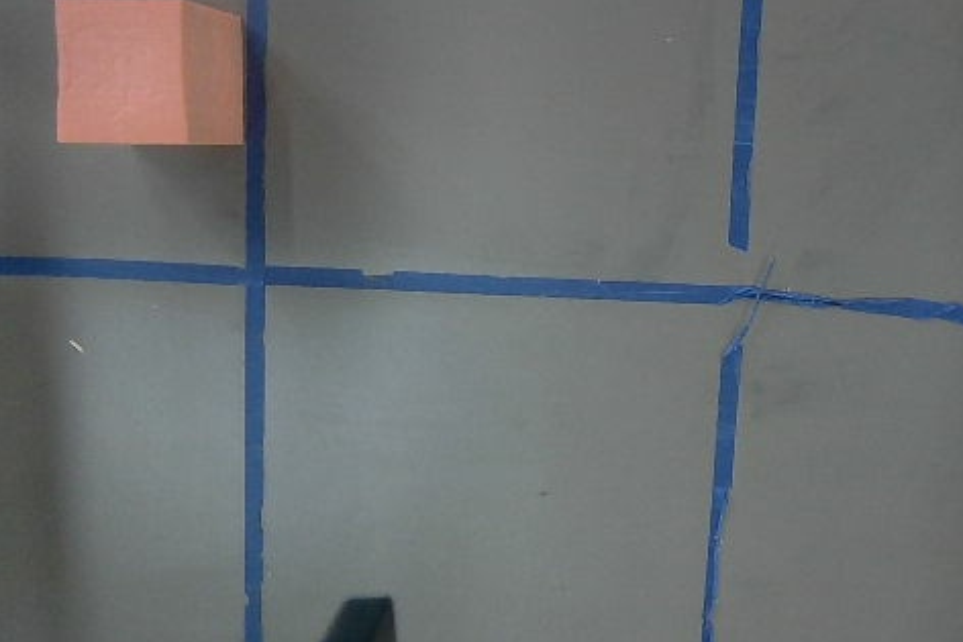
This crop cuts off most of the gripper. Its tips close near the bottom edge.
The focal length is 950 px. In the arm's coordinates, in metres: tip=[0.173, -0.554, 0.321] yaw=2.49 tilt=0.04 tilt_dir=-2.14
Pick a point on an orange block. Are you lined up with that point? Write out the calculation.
Orange block: pixel (147, 66)
Going straight down, the gripper lands at: (640, 348)
Gap right in the image ≈ -0.211 m
Gap up in the image ≈ 0.138 m
Image right, in the arm's axes = (cos(yaw), sin(yaw)) = (cos(2.49), sin(2.49)) = (-0.795, 0.606)
Image up, in the arm's axes = (-sin(yaw), cos(yaw)) = (-0.606, -0.795)
Move = gap right × image right + gap up × image up = -0.211 × (-0.795, 0.606) + 0.138 × (-0.606, -0.795) = (0.084, -0.238) m
Target = tip + move = (0.173, -0.554) + (0.084, -0.238) = (0.257, -0.792) m
Length of the move = √(0.084² + (-0.238)²) = 0.252 m
Lined up (within 0.02 m)? 0.252 ≥ 0.02, so no
